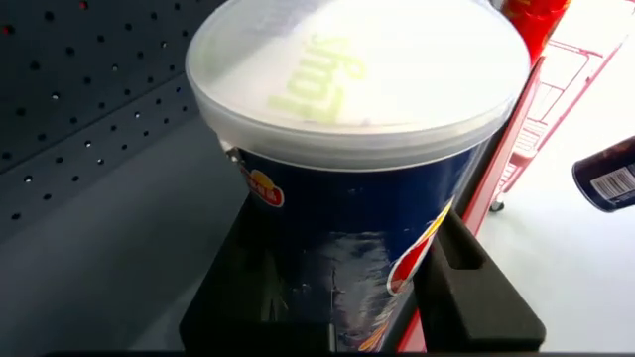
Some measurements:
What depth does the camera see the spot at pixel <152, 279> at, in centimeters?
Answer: It's roughly 24.9 cm from the lens.
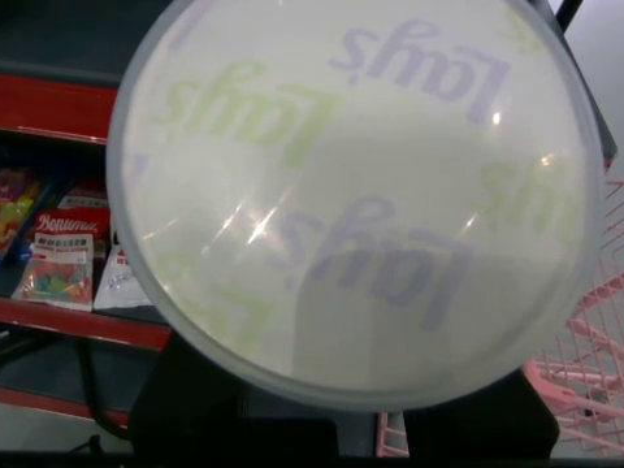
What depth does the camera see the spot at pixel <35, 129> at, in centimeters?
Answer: It's roughly 30.6 cm from the lens.
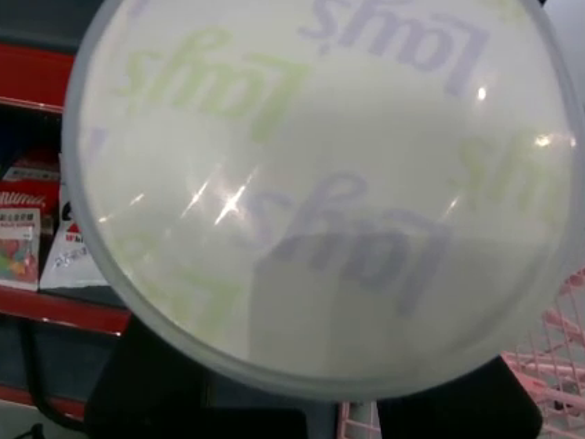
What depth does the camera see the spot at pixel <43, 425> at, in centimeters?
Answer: It's roughly 91.5 cm from the lens.
